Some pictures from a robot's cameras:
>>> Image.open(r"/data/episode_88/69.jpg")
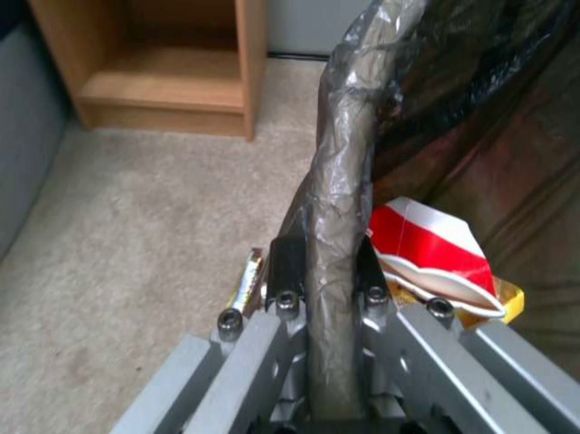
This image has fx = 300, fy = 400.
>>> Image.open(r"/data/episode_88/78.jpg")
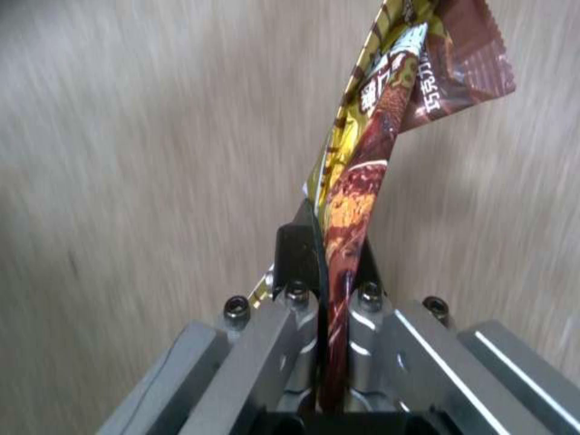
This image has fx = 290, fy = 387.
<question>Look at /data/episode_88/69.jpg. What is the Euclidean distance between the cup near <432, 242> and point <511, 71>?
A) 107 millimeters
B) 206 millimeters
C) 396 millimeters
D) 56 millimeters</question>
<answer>A</answer>
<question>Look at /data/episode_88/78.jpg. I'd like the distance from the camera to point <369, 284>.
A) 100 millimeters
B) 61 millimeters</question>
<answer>A</answer>
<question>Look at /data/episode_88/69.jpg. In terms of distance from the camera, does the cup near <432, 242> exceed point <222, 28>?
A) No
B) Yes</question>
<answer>A</answer>
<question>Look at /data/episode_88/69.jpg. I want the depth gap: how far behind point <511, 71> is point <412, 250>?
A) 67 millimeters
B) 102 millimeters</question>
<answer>A</answer>
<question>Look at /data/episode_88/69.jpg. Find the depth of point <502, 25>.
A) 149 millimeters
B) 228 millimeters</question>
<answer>A</answer>
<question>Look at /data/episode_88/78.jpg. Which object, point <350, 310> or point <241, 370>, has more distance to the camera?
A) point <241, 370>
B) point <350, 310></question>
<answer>B</answer>
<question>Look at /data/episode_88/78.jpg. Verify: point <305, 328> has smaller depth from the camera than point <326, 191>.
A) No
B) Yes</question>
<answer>B</answer>
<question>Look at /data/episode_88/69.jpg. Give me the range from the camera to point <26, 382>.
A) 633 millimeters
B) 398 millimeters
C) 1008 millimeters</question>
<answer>B</answer>
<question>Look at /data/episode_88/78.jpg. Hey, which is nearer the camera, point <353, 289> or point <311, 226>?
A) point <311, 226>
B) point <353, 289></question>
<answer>B</answer>
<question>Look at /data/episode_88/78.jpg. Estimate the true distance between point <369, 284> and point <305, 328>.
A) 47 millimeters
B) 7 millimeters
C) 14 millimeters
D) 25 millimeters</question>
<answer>D</answer>
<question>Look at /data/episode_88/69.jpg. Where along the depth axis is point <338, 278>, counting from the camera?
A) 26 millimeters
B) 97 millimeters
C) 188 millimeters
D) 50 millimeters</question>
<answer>B</answer>
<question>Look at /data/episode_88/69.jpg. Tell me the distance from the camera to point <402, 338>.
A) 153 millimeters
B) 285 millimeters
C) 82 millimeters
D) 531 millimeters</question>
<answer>C</answer>
